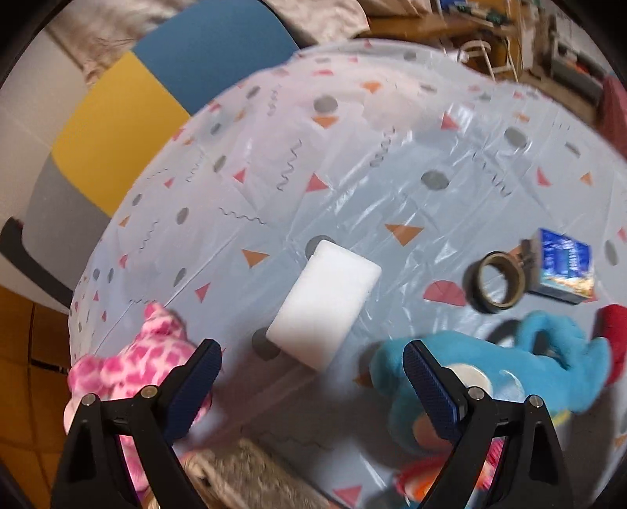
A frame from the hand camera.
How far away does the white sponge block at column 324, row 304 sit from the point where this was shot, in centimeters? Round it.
Approximately 18 cm
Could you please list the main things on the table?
White block, tape roll, small blue box, pink spotted plush, blue plush toy
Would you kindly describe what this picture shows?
A two-fingered black gripper is held over a table with a patterned plastic cover, on which lie a white block, a roll of tape, a small blue box and some soft toys.
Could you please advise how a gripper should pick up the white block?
Grip its long sides gently.
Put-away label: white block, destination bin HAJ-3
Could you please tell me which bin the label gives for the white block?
The label gives bin HAJ-3 for the white block.
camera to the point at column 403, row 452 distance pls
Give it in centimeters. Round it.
Approximately 13 cm
